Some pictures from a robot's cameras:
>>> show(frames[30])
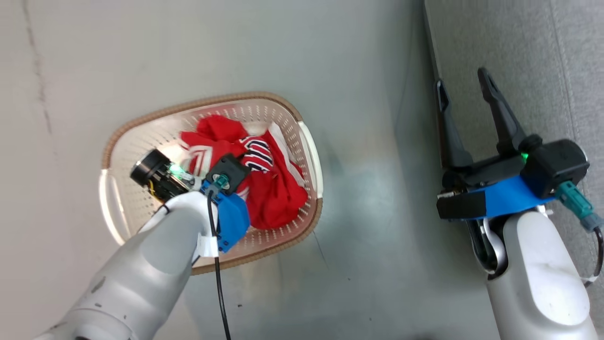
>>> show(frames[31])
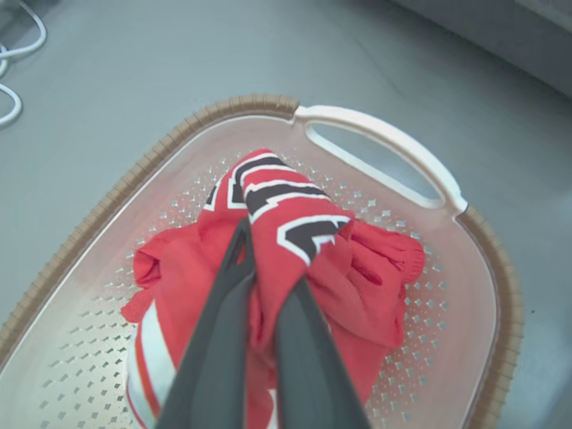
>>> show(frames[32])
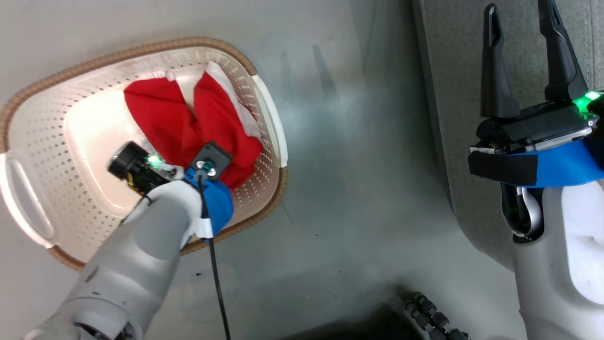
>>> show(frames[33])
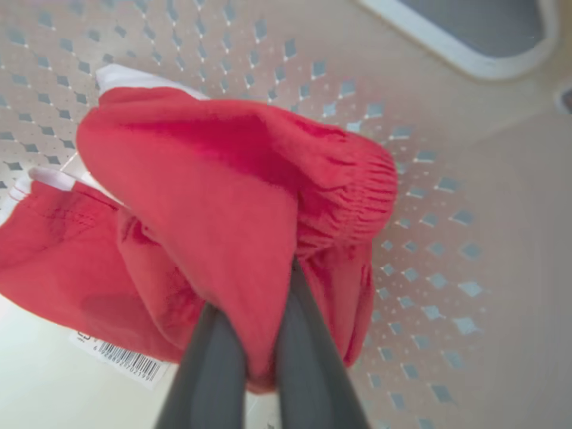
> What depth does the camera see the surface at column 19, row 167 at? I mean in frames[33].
14.8 cm
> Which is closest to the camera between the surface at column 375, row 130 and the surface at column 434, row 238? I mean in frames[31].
the surface at column 375, row 130
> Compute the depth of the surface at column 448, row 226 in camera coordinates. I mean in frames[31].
17.6 cm
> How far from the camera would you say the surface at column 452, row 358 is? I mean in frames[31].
16.9 cm
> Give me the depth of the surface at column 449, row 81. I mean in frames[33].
7.8 cm
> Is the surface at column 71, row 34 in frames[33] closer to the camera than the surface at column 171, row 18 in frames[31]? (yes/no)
yes
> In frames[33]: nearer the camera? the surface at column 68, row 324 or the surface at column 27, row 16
the surface at column 27, row 16
